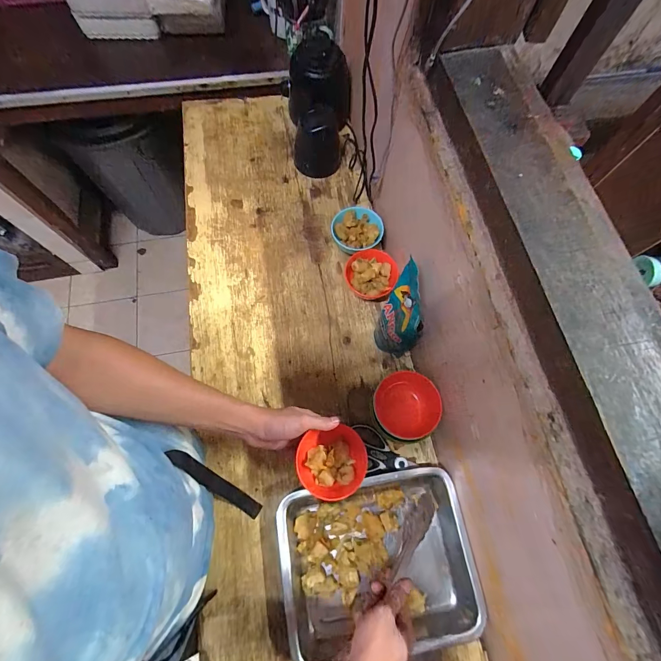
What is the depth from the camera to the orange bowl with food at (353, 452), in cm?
52.1
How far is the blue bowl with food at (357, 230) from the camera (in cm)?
74.4
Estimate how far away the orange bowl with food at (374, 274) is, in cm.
71.2
